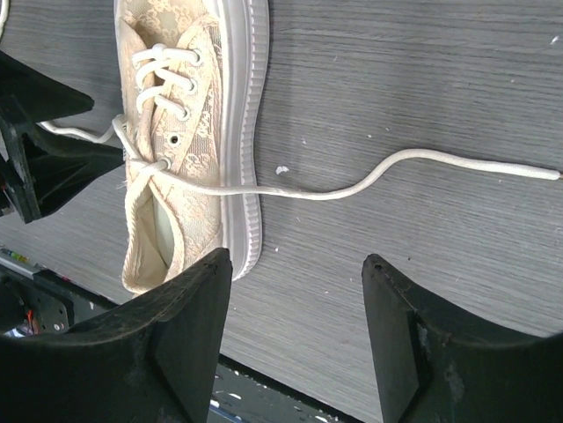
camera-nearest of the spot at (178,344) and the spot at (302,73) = spot at (178,344)
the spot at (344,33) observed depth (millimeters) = 223
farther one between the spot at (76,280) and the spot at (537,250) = spot at (76,280)
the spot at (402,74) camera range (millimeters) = 214
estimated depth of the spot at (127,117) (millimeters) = 249
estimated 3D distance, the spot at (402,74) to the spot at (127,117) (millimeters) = 173
